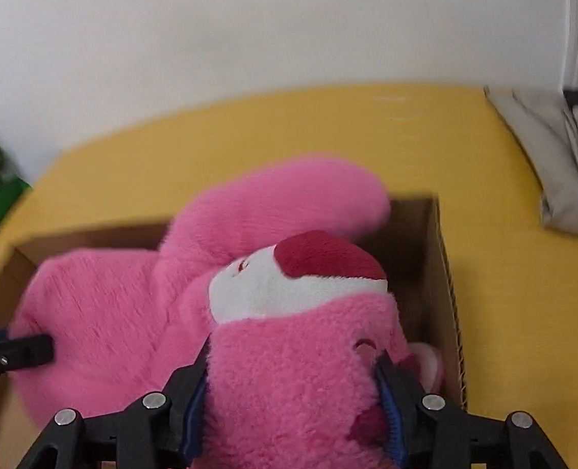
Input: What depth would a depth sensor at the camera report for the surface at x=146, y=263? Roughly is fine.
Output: 168 millimeters
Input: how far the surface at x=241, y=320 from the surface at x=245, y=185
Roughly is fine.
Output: 82 millimeters
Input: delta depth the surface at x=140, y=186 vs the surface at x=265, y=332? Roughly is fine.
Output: 347 millimeters
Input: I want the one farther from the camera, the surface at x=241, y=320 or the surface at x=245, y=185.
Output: The surface at x=245, y=185
